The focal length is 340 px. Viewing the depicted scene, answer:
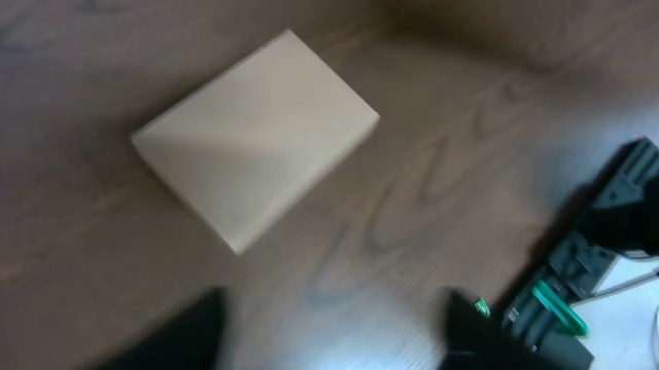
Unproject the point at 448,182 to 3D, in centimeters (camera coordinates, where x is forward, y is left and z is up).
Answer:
(45.6, -15.9, 0.4)

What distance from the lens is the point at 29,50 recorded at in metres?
0.401

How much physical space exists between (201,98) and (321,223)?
0.638ft

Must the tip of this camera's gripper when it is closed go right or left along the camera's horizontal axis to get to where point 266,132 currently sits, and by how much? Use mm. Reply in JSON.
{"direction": "left", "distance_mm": 62}

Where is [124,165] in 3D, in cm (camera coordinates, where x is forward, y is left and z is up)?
(38.5, 24.1, 2.3)

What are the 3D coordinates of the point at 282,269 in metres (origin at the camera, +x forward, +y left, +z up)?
(0.386, 0.057, -0.097)

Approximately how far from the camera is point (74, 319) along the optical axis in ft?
1.102

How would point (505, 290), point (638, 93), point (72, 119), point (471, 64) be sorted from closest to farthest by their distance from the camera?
1. point (72, 119)
2. point (505, 290)
3. point (471, 64)
4. point (638, 93)

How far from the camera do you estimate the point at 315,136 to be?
1.074ft

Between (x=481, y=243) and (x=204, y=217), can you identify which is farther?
(x=481, y=243)

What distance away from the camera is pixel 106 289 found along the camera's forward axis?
34.8cm

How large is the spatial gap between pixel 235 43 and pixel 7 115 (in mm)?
274

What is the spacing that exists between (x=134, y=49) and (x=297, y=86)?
0.812ft

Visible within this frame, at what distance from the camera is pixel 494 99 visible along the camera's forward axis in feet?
1.672

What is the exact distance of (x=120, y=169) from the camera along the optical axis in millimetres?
383

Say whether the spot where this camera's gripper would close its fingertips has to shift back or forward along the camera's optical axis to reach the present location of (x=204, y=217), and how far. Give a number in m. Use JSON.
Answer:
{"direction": "forward", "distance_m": 0.192}

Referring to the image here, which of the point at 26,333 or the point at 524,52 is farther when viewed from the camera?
the point at 524,52

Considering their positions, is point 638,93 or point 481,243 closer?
point 481,243

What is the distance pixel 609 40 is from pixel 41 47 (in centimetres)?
87.8

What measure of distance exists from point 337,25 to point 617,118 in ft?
1.587

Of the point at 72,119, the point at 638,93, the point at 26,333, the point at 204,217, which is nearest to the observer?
the point at 204,217

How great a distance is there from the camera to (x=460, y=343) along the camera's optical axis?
0.277ft

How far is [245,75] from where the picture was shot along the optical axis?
33.3 cm

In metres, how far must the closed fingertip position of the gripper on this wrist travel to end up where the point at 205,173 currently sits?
0.235

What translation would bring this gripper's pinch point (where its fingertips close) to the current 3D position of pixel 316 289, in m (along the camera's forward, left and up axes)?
(0.292, 0.017, -0.087)

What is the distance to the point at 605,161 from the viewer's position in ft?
1.700

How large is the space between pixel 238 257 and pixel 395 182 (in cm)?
21.8
